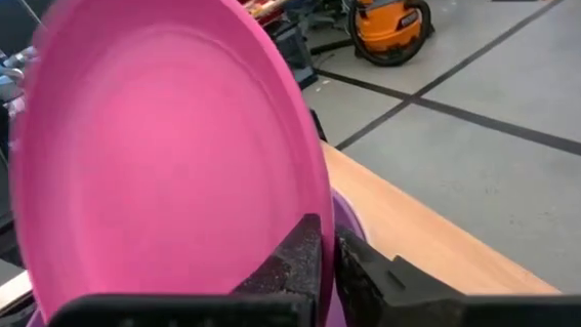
**Question:** is pixel x=36, y=250 further away than 0.1 m from cam
(yes/no)
**Answer:** yes

**Question:** is pixel x=168, y=66 further away than 0.1 m from cam
(yes/no)
**Answer:** yes

**Question:** is pixel x=298, y=10 further away than 2 m from cam
(yes/no)
**Answer:** yes

**Question:** is pixel x=213, y=157 further away than 0.3 m from cam
(yes/no)
**Answer:** no

**Question:** is pixel x=479, y=47 further away than 0.9 m from cam
(yes/no)
**Answer:** yes

